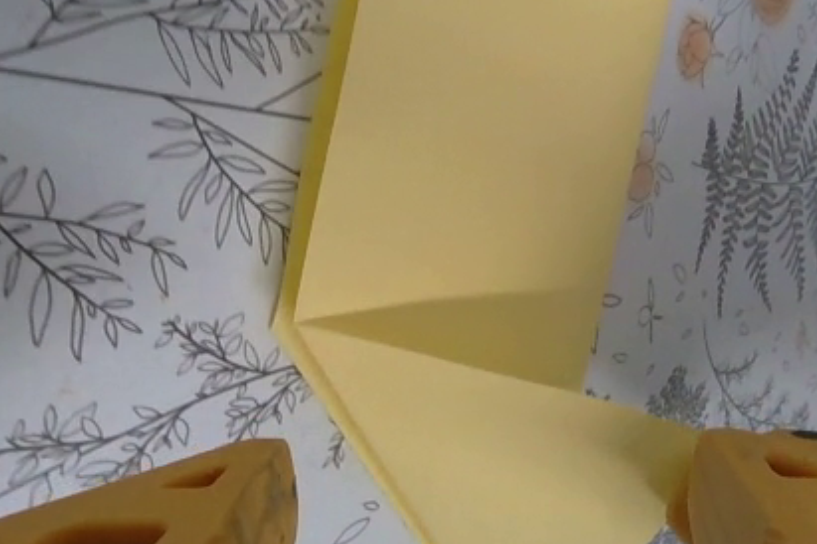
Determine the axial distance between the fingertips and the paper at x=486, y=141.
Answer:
Looks like 8.2 cm.
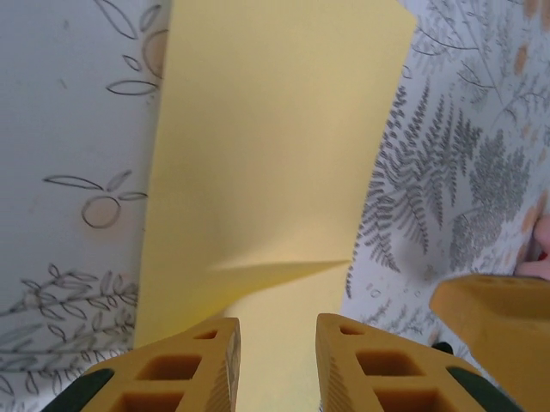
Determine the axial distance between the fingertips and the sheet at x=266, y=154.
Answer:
Looks like 3.7 cm.
